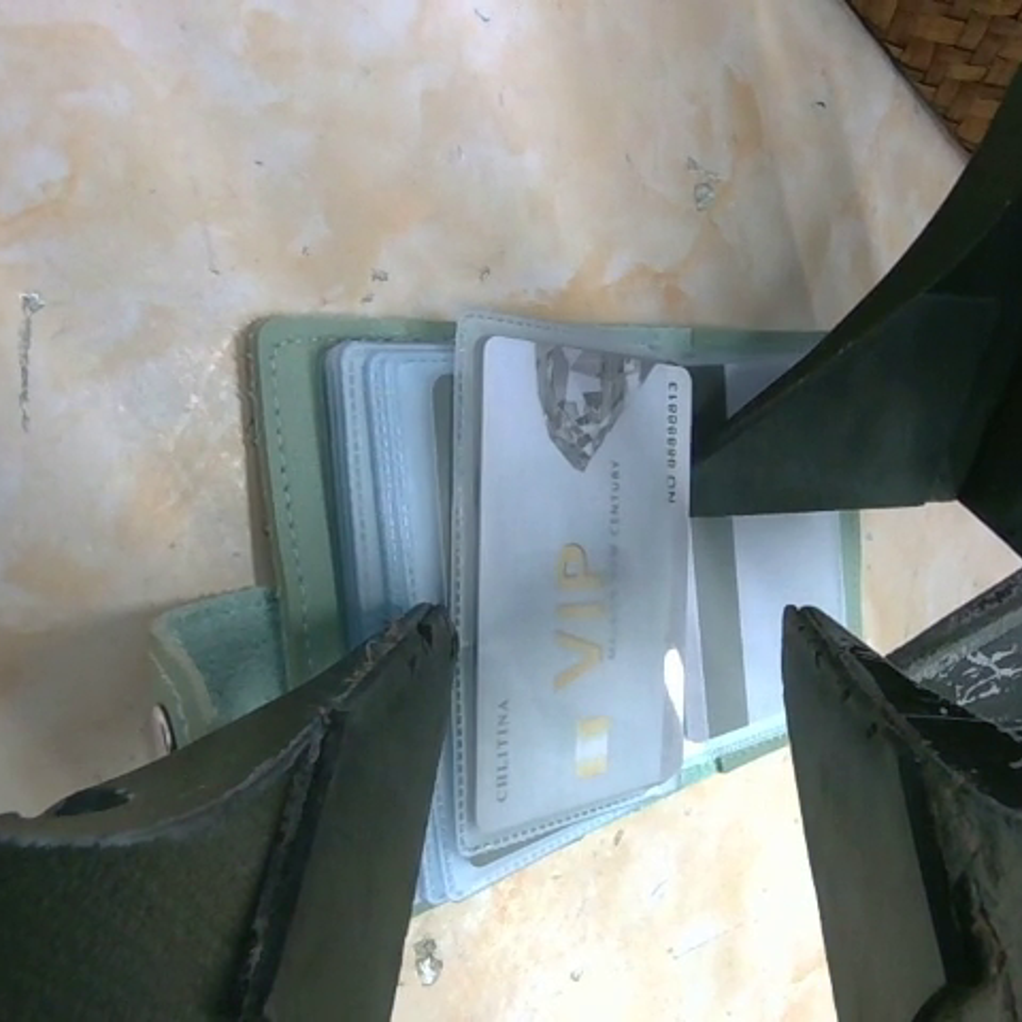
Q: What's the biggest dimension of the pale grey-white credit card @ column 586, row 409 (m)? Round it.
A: roughly 0.09 meters
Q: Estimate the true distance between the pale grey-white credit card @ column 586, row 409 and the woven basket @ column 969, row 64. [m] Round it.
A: roughly 0.18 meters
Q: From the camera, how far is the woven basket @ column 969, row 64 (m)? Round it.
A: roughly 0.26 meters
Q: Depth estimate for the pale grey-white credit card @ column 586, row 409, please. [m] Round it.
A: roughly 0.17 meters
